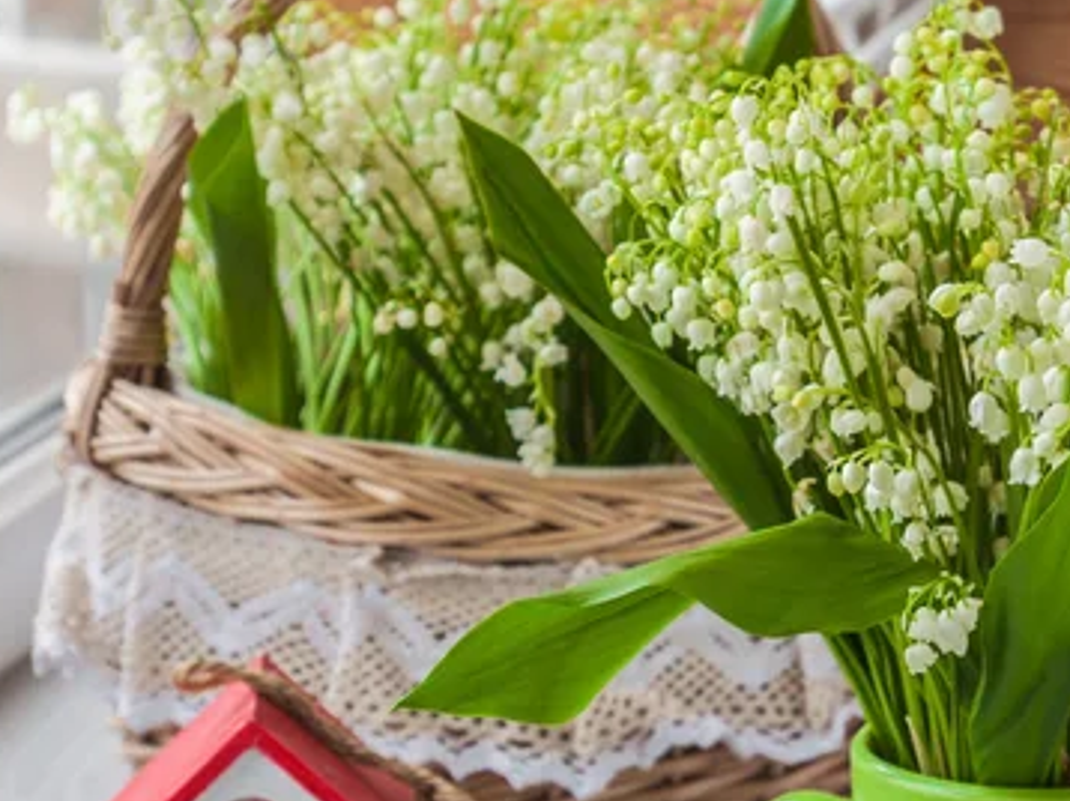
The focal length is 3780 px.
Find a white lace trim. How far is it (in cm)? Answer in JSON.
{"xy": [390, 641], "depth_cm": 98.5}
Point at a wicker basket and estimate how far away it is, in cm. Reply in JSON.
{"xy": [437, 485], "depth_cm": 97.1}
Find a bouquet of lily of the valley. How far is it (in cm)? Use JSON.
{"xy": [1065, 413], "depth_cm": 76.4}
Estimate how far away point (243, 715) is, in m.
0.90
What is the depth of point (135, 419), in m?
1.01
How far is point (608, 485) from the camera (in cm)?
97.7
